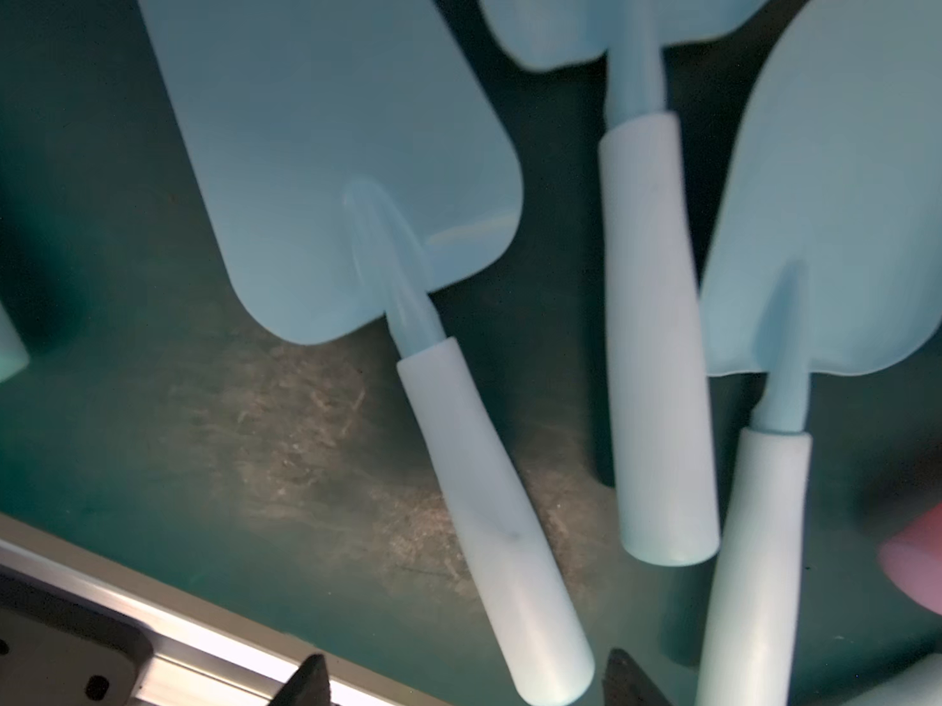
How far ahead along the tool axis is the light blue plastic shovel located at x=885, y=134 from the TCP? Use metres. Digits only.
0.054

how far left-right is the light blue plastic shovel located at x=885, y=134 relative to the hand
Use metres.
right by 0.098

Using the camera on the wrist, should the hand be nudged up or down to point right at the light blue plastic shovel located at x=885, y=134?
up

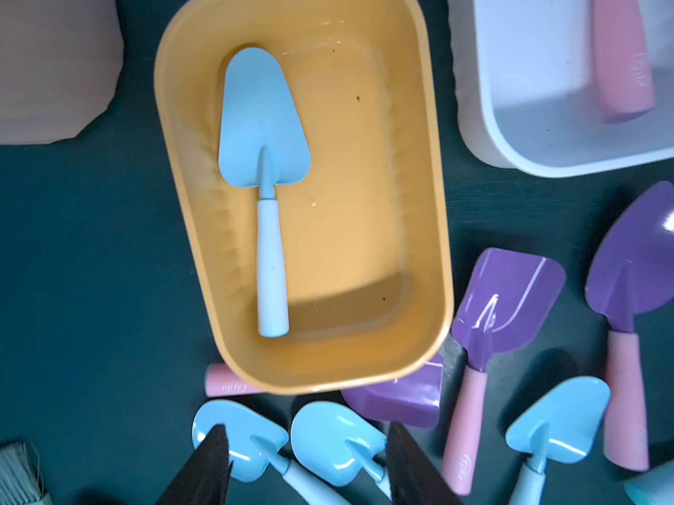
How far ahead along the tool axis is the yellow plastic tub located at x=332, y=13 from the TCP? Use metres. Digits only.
0.188

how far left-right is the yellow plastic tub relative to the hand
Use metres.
right by 0.016

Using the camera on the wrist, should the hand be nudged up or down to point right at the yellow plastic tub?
up

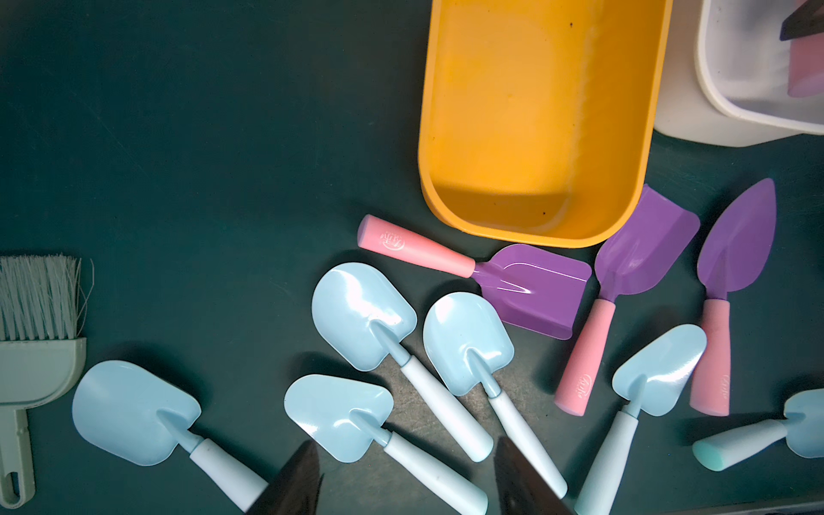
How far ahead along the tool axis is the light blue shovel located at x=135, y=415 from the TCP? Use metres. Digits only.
0.095

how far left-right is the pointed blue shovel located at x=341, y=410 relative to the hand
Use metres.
left by 0.057

